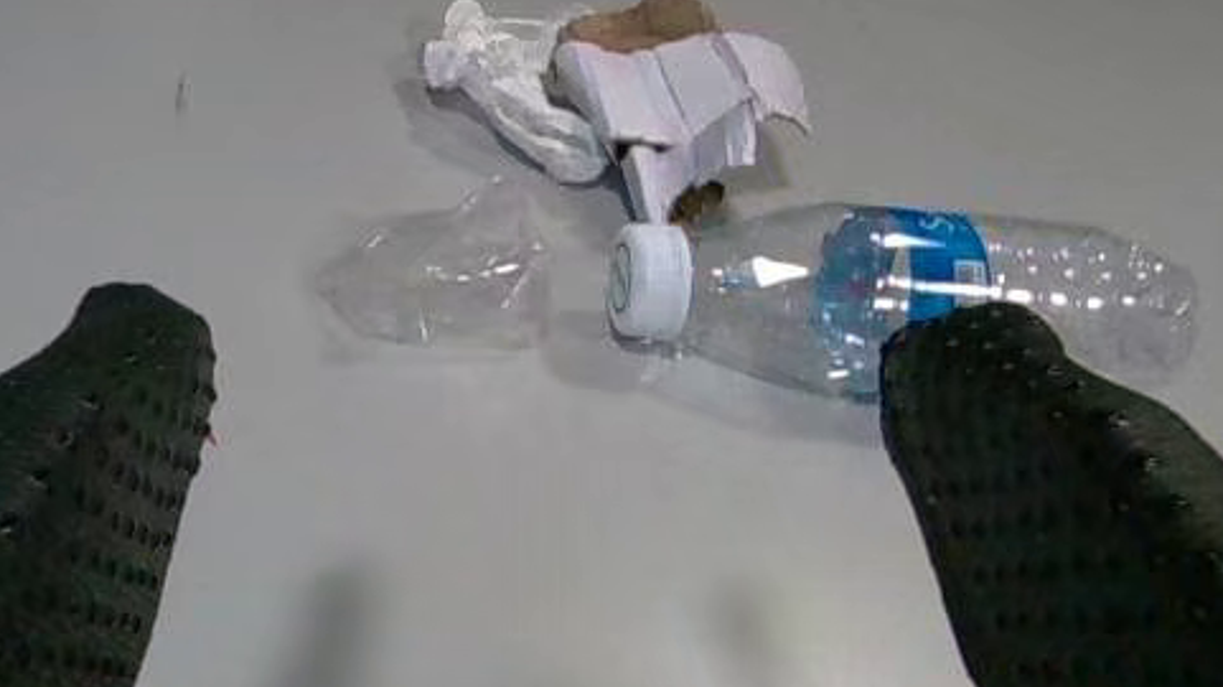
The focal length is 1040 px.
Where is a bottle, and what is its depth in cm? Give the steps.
Position in the image: (792, 293)
Opposite edges: (608, 284), (1194, 326)
Size in the image = √((1194 - 608)² + (326 - 284)²) = 588 px
True size ≈ 14.8 cm
Depth = focal length · true size / size in the image = 1040 · 14.8 / 588 = 26.2 cm
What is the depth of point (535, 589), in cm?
21.1
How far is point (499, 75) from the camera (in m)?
0.345
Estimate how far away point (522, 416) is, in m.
0.250
